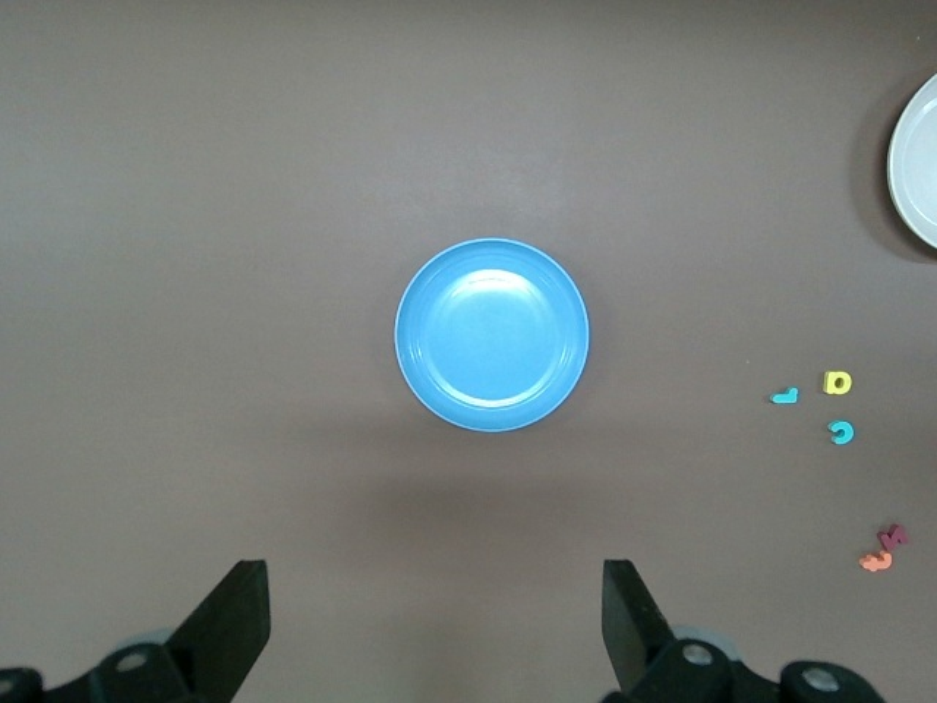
Input: By how much should the gripper move forward to bring its tips level with the blue plate located at column 492, row 321?
A. 43.3 cm
B. 94.5 cm
C. 19.9 cm
Output: A
Input: Say whether the arm needs to shift left or right to align with the blue plate located at column 492, row 321.
A. right
B. left
Output: A
Input: To have my jaws aim straight at the blue plate located at column 492, row 321, which way in my camera view: up or down?
A. down
B. up
Output: B
